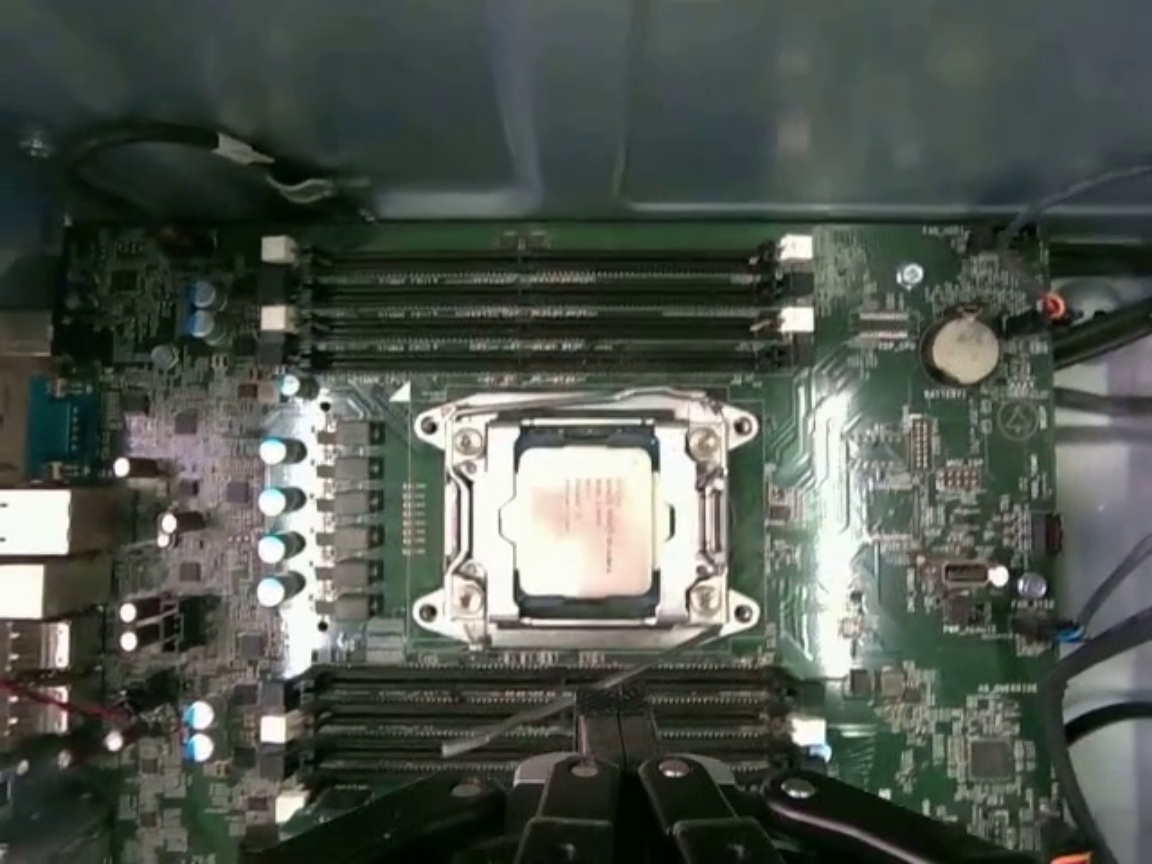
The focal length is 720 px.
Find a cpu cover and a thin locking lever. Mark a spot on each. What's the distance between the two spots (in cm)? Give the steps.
Cpu cover: pixel (472, 522), depth ~ 20.9 cm
Thin locking lever: pixel (540, 708), depth ~ 21.0 cm
Offset in the image plane ~ 5.8 cm
Depth offset = 21.0 - 20.9 = 0.1 cm
Straight-line distance = sqrt(offset in the image plane**2 + depth offset**2) = sqrt(5.8**2 + 0.1**2) = 5.8 cm
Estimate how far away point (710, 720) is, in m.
0.208
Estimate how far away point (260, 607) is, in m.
0.214
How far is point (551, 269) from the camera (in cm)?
21.5
